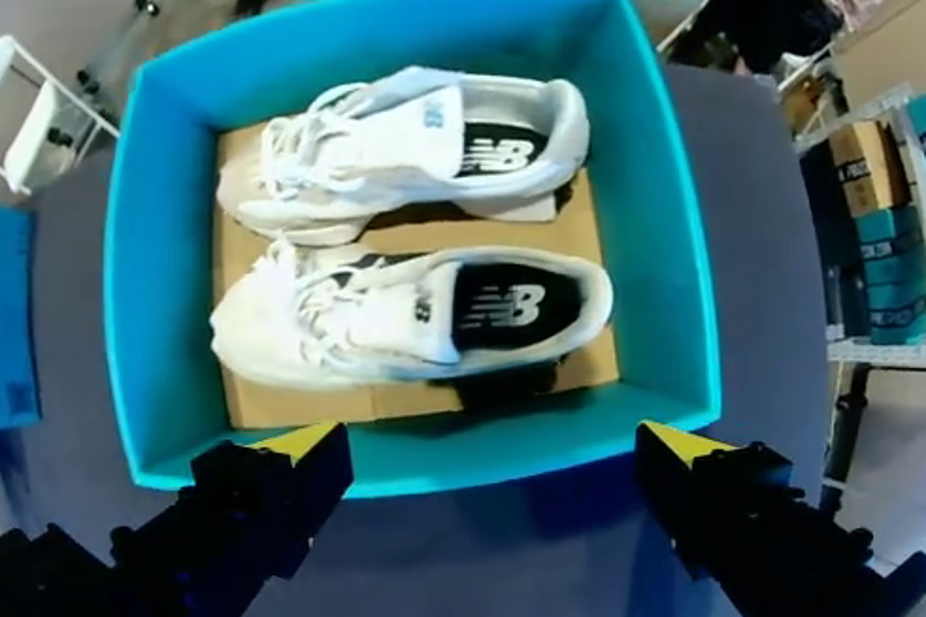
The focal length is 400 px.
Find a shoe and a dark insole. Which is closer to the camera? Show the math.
Shoe: pixel (319, 319), depth ≈ 22.5 cm
Dark insole: pixel (495, 148), depth ≈ 29.3 cm
Depths: 22.5 < 29.3
Closer to the camera: shoe
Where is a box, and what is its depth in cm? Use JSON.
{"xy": [261, 68], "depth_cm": 23.8}
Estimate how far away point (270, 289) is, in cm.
23.0
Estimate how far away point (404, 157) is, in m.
0.224
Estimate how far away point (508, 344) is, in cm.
27.8
